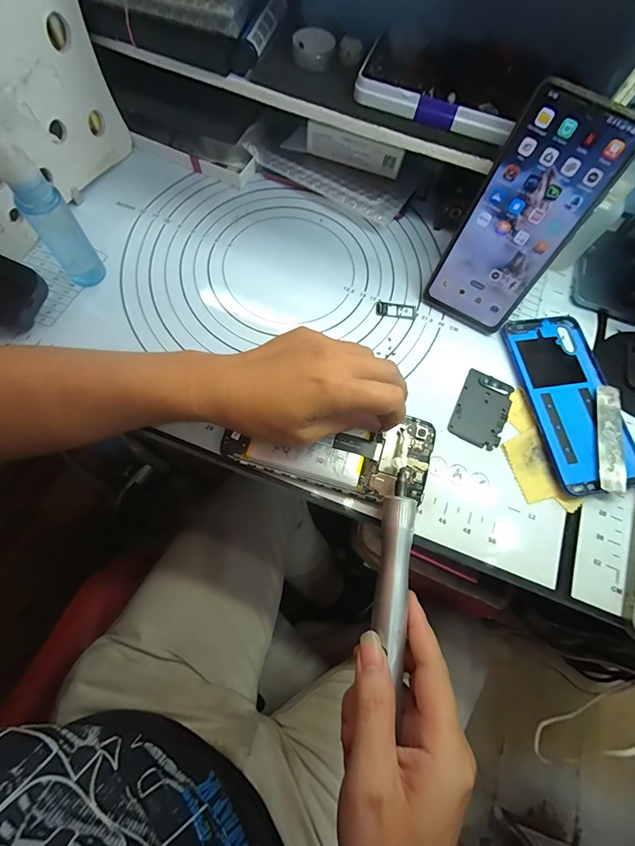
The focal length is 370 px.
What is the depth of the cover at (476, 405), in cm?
31.6
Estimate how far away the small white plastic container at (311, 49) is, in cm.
29.5
